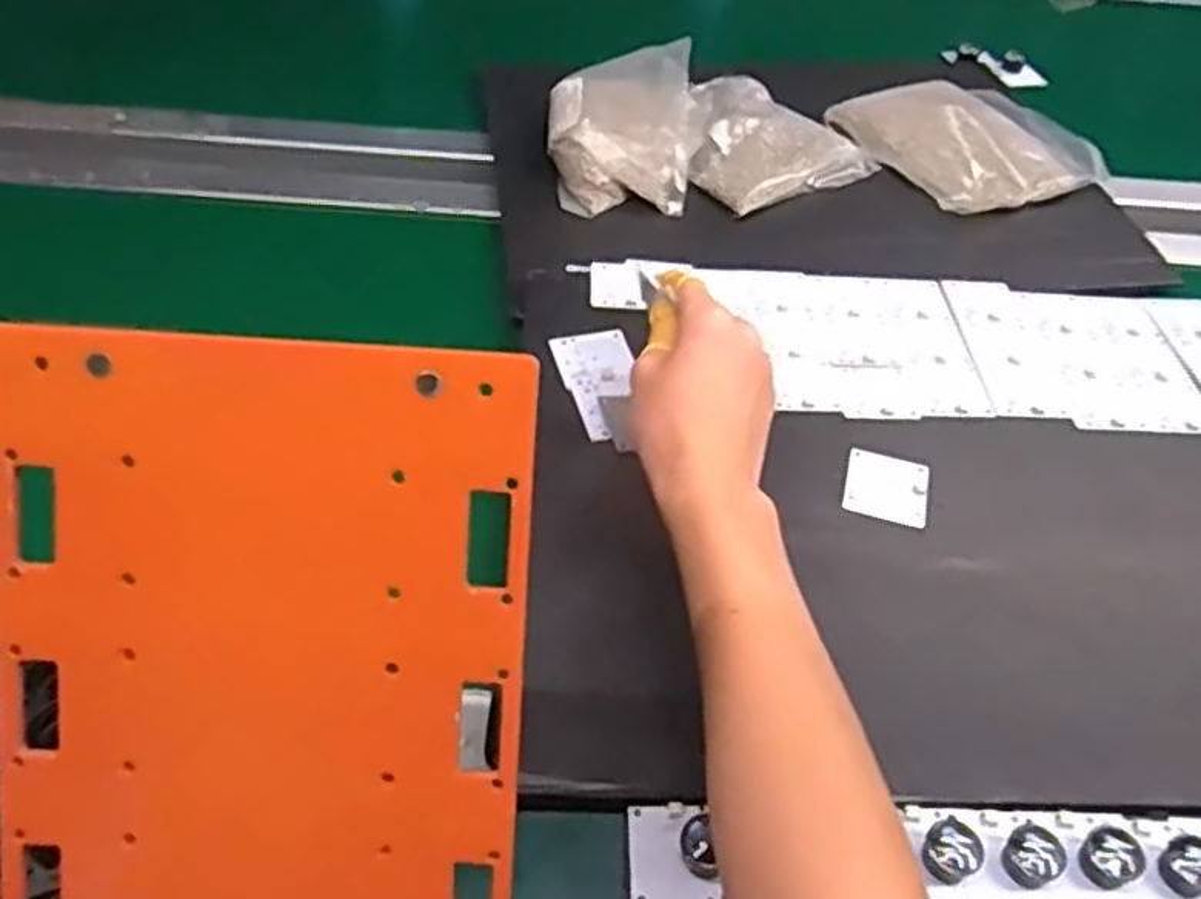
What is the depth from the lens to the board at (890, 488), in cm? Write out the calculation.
Edge pixels: (844, 478), (928, 498)
Physical span across the view ≈ 4.9 cm
Span in pixels = √((928 - 844)² + (498 - 478)²) = 86 px
Focal length ≈ 990 px
Depth = focal length × physical span / span in pixels = 990 × 4.9 / 86 = 56.4 cm
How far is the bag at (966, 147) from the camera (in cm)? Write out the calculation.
Edge pixels: (825, 113), (1107, 177)
Physical span across the view ≈ 23.7 cm
Span in pixels = √((1107 - 825)² + (177 - 113)²) = 289 px
Depth = focal length × physical span / span in pixels = 990 × 23.7 / 289 = 81.2 cm
